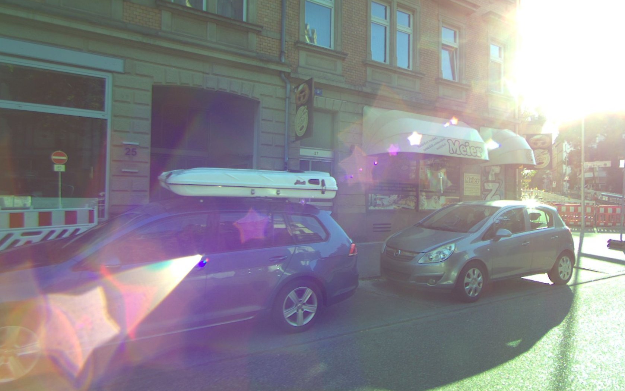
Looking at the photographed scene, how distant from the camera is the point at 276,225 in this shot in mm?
4236

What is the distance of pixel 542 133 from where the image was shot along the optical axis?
46.3 ft

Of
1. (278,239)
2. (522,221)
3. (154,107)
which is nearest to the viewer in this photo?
(278,239)

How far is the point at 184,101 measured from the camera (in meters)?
12.3

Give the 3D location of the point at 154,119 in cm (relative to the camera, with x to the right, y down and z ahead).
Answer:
(-518, -239, 1213)

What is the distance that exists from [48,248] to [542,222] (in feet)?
24.8

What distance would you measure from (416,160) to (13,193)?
13164 mm

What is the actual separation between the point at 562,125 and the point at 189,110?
6630 centimetres

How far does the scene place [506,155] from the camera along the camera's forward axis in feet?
41.0

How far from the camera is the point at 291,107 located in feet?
31.9

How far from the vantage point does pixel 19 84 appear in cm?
926

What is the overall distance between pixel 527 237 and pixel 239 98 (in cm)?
845

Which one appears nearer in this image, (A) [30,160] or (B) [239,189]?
(B) [239,189]

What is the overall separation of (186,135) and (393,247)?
9.20m

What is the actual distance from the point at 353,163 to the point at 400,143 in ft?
5.06

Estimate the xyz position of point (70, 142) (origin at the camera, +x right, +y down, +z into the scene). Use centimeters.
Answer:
(-766, -161, 1183)

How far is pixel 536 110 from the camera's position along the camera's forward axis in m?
14.9

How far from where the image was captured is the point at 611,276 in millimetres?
7206

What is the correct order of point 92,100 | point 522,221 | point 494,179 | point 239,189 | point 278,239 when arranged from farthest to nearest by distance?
1. point 494,179
2. point 92,100
3. point 522,221
4. point 278,239
5. point 239,189

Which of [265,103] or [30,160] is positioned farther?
[30,160]

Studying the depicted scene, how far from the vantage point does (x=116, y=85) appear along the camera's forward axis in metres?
7.83

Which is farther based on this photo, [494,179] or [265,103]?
[494,179]

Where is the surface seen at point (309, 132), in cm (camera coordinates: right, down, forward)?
(-6, -147, 898)
